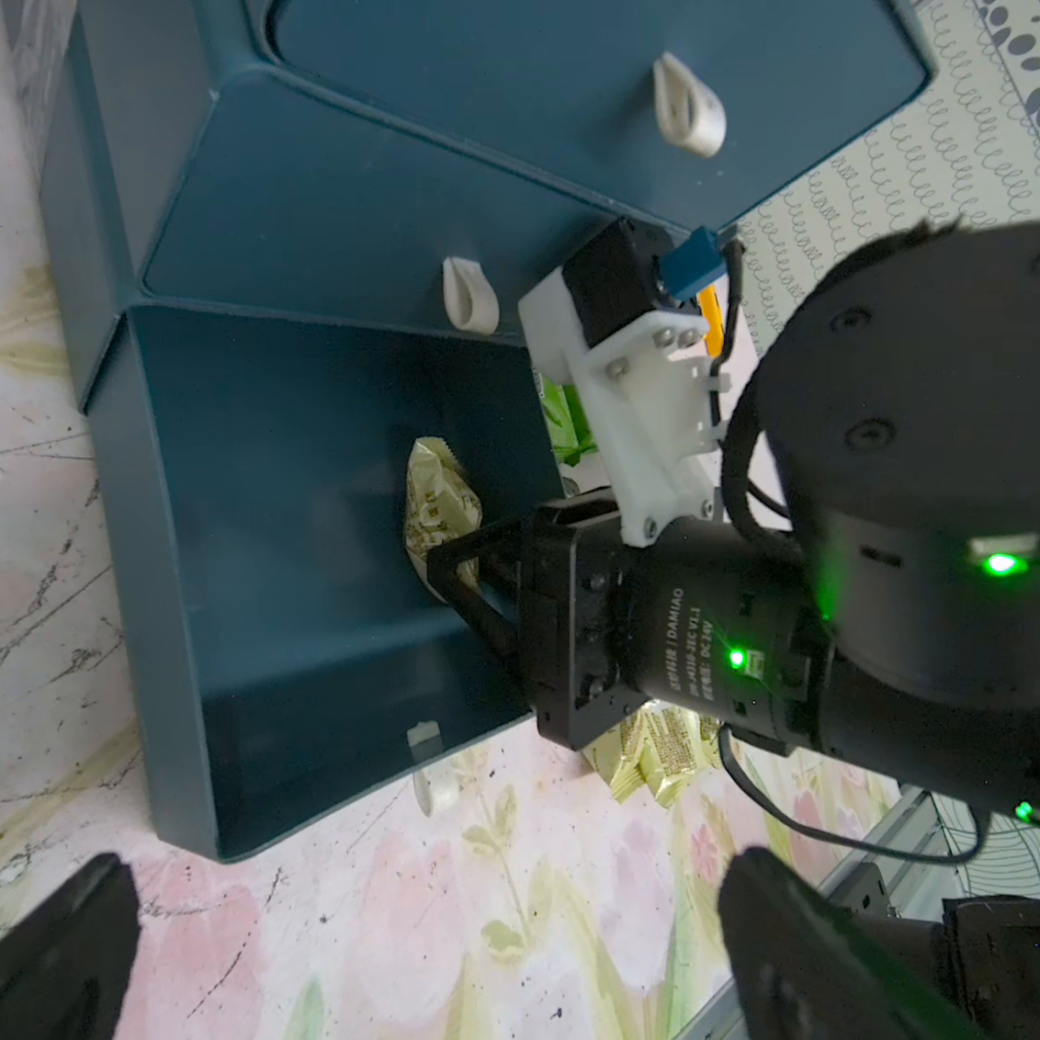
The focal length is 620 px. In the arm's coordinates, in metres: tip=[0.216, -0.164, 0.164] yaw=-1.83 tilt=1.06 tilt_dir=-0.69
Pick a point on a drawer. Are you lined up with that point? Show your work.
Drawer: at (526, 78)
Going straight down, the gripper lands at: (160, 870)
Gap right in the picture ~ 0.000 m
Gap up in the picture ~ 0.145 m
Picture right, in the arm's axes = (cos(yaw), sin(yaw)) = (cos(-1.83), sin(-1.83)) = (-0.256, -0.967)
Picture up, in the arm's axes = (-sin(yaw), cos(yaw)) = (0.967, -0.256)
Move = gap right * picture right + gap up * picture up = 0.000 * (-0.256, -0.967) + 0.145 * (0.967, -0.256) = (0.140, -0.037) m
New position = tip + move = (0.216, -0.164) + (0.140, -0.037) = (0.356, -0.201) m
Distance to move = sqrt(0.140**2 + (-0.037)**2) = 0.145 m
Lined up (within 0.02 m)? 0.145 >= 0.02, so no
